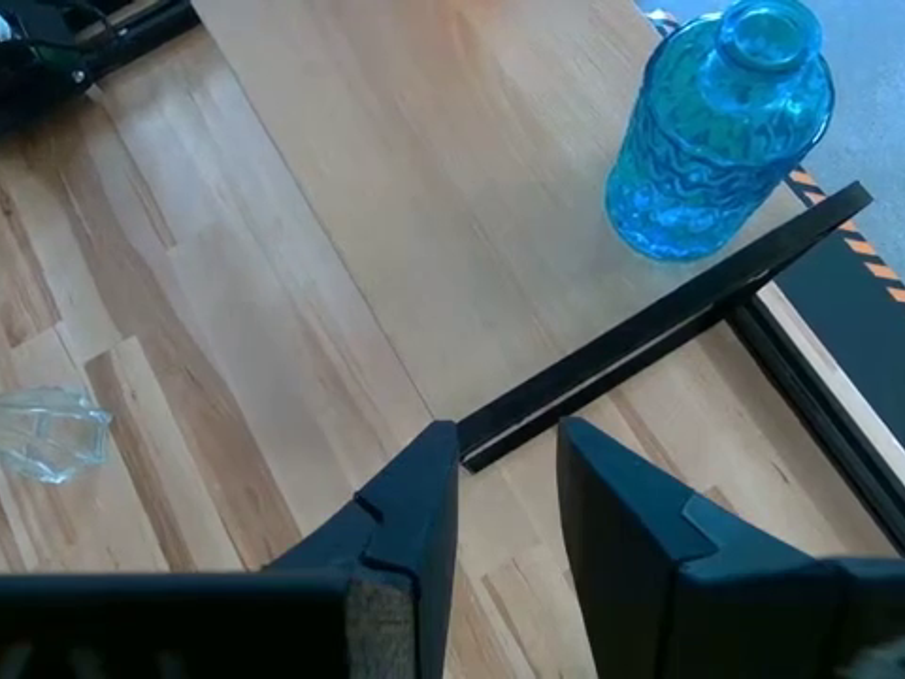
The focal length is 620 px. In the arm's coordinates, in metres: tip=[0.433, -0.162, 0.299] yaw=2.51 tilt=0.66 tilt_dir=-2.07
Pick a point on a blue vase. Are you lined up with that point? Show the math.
Blue vase: at (717, 131)
Going straight down, the gripper lands at: (512, 504)
Error right in the picture ≈ 0.070 m
Error up in the picture ≈ 0.108 m
Picture right, in the arm's axes = (cos(yaw), sin(yaw)) = (cos(2.51), sin(2.51)) = (-0.807, 0.590)
Picture up, in the arm's axes = (-sin(yaw), cos(yaw)) = (-0.590, -0.807)
Move = error right * picture right + error up * picture up = 0.070 * (-0.807, 0.590) + 0.108 * (-0.590, -0.807) = (-0.120, -0.046) m
New position = tip + move = (0.433, -0.162) + (-0.120, -0.046) = (0.313, -0.208) m
Length of the move = sqrt((-0.120)^2 + (-0.046)^2) = 0.129 m
Lined up (within 0.02 m)? 0.129 >= 0.02, so no
